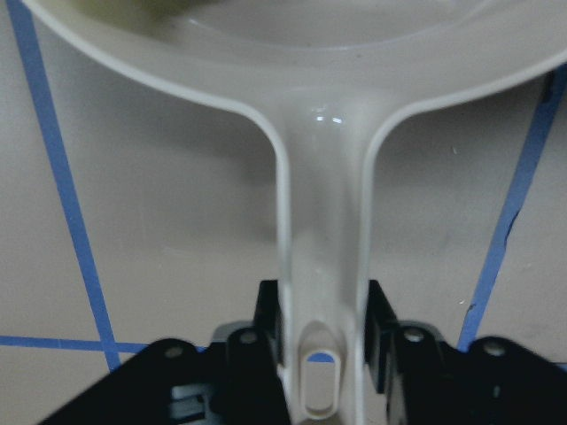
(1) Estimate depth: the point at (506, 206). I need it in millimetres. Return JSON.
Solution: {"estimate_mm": 217}
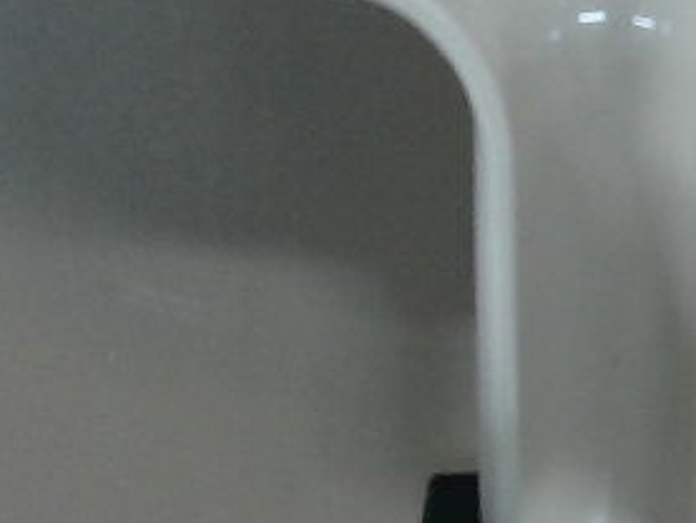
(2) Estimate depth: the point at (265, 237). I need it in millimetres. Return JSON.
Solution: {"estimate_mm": 207}
